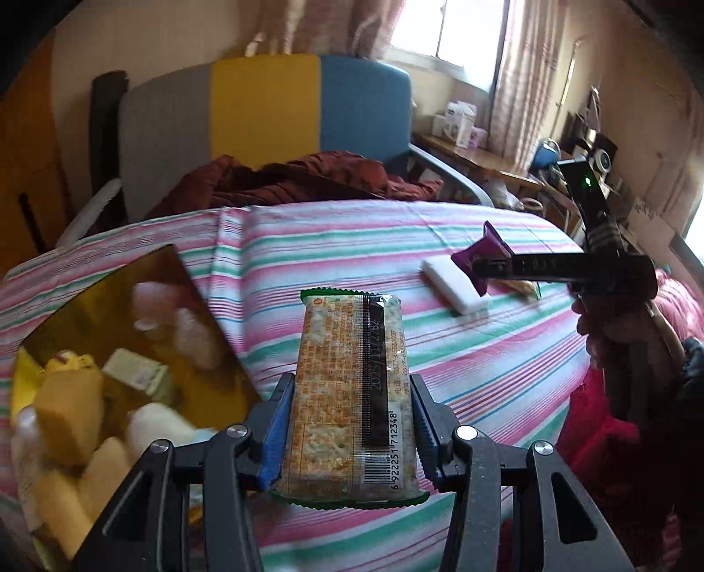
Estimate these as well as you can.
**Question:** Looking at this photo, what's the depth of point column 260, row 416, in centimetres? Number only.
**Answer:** 8.2

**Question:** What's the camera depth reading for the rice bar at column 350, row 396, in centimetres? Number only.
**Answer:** 10.1

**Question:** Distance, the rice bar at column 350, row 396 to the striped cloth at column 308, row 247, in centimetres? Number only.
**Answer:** 29.5

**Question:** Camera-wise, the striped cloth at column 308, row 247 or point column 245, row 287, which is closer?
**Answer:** point column 245, row 287

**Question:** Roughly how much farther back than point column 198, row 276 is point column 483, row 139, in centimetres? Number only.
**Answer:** 89.1

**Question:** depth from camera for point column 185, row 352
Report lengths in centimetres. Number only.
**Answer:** 20.0

